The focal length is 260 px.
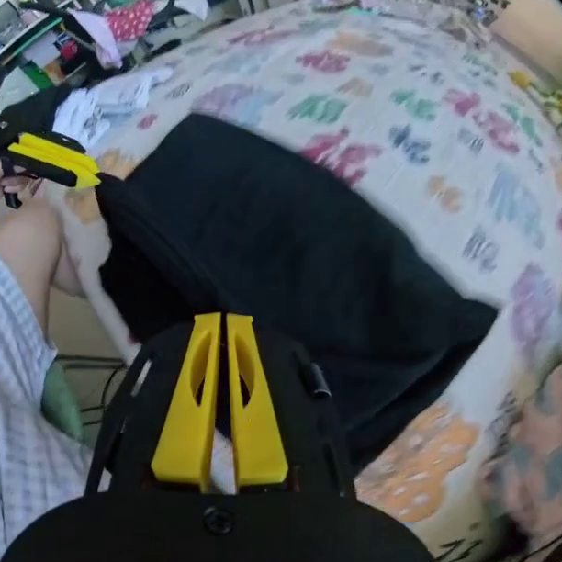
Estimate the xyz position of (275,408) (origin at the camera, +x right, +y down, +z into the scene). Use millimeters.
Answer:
(-1, 38, 72)

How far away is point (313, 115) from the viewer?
1.311ft

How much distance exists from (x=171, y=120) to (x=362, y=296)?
1.550 feet

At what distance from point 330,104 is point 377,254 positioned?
30.4cm

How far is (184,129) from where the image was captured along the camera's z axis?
1.327 feet

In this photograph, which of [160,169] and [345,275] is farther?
[160,169]

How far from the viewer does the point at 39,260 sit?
13.17 inches

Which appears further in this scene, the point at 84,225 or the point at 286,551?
the point at 84,225

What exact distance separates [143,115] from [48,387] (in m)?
0.576

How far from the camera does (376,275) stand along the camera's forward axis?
28.7 centimetres

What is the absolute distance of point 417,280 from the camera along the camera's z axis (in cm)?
28.2

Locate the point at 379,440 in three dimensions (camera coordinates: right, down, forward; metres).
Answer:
(0.113, 0.161, 0.233)

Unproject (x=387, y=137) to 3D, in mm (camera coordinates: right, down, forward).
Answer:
(175, -228, 372)

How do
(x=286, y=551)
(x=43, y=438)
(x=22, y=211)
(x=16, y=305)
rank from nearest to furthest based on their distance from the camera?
(x=286, y=551) → (x=43, y=438) → (x=16, y=305) → (x=22, y=211)

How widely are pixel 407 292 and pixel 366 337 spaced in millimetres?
69

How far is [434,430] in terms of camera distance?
23.5 centimetres

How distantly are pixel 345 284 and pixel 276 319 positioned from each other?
0.281ft

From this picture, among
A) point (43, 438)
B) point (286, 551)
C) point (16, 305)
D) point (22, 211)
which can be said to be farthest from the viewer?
point (22, 211)

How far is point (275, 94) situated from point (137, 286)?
1.405ft

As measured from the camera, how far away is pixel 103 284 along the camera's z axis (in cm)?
32.1

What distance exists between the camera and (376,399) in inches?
9.61

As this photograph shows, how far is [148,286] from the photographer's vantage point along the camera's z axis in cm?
30.4

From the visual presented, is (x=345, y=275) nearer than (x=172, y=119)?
Yes
